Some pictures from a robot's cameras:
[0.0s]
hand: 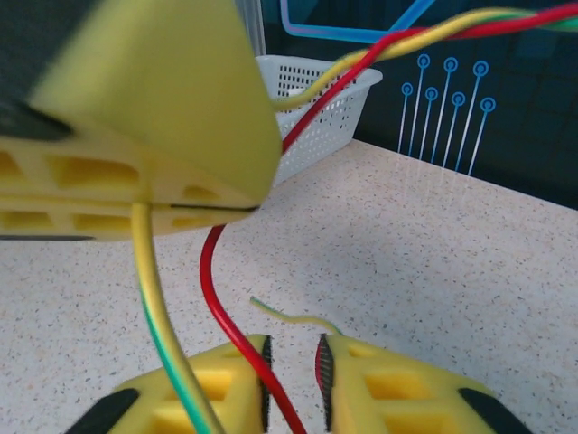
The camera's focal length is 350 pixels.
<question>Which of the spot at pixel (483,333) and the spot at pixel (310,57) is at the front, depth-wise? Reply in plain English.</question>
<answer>the spot at pixel (483,333)</answer>
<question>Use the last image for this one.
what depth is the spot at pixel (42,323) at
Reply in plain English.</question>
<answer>That's 12.4 in.</answer>
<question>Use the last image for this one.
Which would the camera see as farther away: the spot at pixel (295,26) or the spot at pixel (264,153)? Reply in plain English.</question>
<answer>That would be the spot at pixel (295,26).</answer>
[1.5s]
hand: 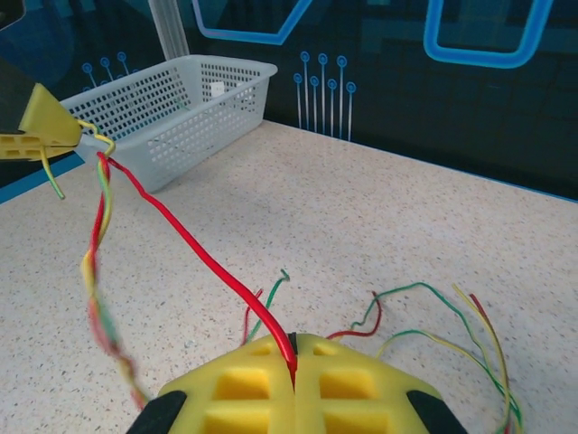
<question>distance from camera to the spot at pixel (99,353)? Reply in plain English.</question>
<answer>Approximately 13.3 in.</answer>
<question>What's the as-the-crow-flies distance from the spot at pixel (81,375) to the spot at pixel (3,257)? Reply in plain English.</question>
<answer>Best guess: 9.9 in.</answer>
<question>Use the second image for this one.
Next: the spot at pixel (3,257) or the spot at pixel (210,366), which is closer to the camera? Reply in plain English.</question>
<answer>It looks like the spot at pixel (210,366) is nearer.</answer>
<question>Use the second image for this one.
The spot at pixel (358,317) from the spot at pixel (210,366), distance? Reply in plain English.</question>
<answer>Straight line: 11.4 in.</answer>
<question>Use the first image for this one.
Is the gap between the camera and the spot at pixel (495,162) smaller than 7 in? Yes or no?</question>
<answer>No.</answer>
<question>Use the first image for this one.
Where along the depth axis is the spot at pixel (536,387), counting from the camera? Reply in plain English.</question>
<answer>Estimated at 9.4 in.</answer>
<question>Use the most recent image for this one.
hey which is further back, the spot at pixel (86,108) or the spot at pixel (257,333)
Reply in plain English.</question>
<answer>The spot at pixel (86,108), I'd say.</answer>
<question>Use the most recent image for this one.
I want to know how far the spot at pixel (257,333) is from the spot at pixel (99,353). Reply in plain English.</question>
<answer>Just about 6.1 in.</answer>
